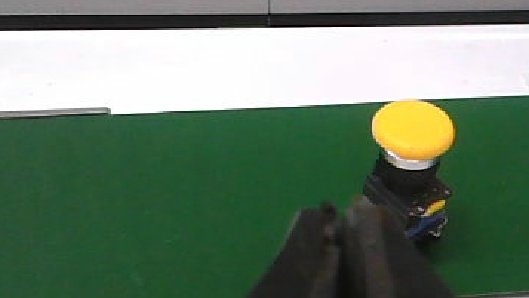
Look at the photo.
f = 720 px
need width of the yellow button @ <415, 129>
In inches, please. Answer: 1.5 inches
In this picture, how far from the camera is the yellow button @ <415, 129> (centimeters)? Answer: 33.3 centimeters
